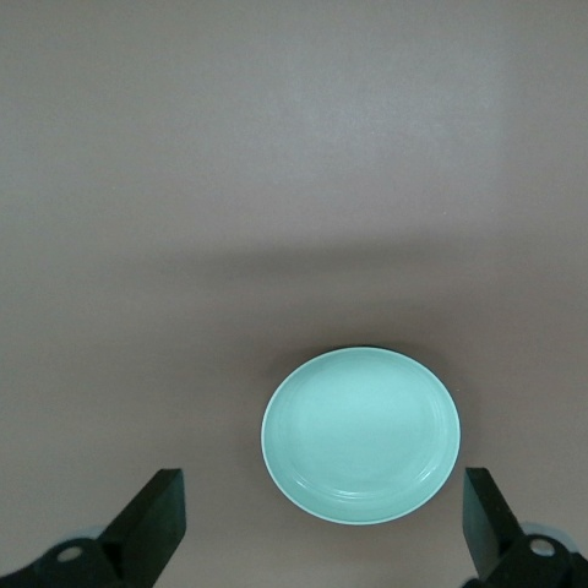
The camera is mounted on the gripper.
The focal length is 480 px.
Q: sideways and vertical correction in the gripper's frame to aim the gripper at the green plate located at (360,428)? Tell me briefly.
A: Move 0.6 in to the right and 3.9 in down.
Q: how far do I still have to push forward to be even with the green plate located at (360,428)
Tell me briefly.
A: The green plate is 12.5 in ahead.
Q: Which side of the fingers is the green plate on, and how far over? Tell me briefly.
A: Roughly 0.6 in to the right.
